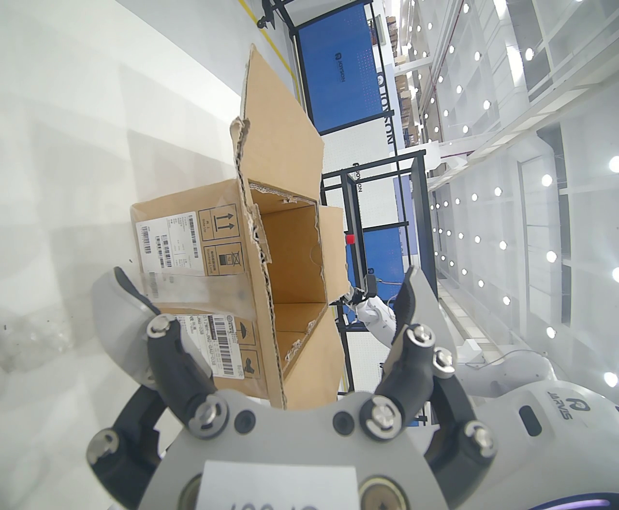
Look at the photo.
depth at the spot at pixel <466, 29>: 3.56 m
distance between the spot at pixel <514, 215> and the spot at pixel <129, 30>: 5.84 m
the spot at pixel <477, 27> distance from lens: 3.35 m
